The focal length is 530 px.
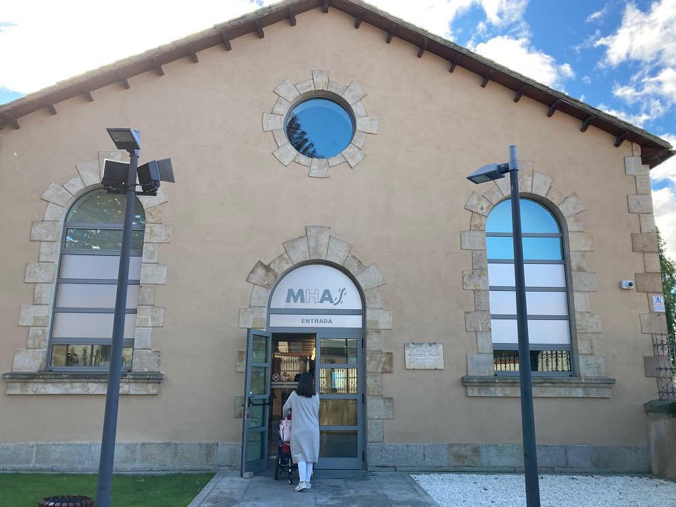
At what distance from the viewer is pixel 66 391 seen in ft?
26.3

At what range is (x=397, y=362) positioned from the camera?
8.43 meters

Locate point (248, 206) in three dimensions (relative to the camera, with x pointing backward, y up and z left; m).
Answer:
(-8.87, 0.80, 1.51)

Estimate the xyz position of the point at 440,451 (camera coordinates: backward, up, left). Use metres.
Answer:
(-8.20, -3.08, -1.60)

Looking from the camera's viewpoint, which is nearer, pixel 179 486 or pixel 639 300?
pixel 179 486

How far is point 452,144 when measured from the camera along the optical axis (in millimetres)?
9355

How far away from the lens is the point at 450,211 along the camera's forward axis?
356 inches

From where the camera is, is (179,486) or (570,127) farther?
(570,127)

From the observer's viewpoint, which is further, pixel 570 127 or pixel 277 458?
pixel 570 127

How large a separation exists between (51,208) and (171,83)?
116 inches

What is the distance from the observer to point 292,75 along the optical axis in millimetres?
9432

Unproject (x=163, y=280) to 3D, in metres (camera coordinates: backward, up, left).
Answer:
(-8.49, -0.44, 2.83)

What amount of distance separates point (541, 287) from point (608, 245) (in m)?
1.35

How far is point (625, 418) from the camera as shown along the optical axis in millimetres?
8467

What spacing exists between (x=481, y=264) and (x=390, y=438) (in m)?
3.20

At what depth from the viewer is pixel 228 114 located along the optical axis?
9.23 m

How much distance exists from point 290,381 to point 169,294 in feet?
9.18

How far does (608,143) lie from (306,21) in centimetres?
592

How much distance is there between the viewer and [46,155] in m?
8.86

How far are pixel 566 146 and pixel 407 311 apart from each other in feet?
13.8

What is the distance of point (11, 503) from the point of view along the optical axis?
242 inches
